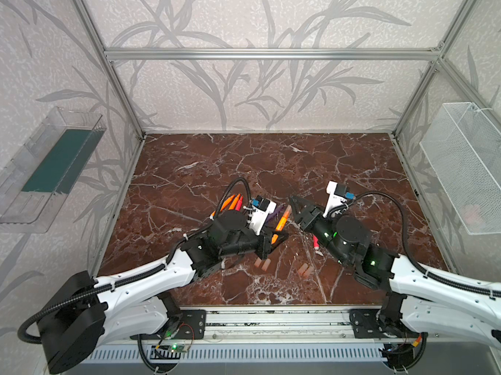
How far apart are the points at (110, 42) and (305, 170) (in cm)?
86.0
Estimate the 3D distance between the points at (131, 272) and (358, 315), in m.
0.632
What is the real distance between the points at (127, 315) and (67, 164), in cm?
37.0
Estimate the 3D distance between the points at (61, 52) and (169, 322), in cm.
80.0
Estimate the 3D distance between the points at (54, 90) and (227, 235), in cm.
64.3
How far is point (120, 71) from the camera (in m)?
1.030
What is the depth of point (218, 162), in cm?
113.2
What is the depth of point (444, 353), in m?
0.706
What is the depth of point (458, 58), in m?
0.917
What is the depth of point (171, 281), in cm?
53.0
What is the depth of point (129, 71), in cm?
103.4
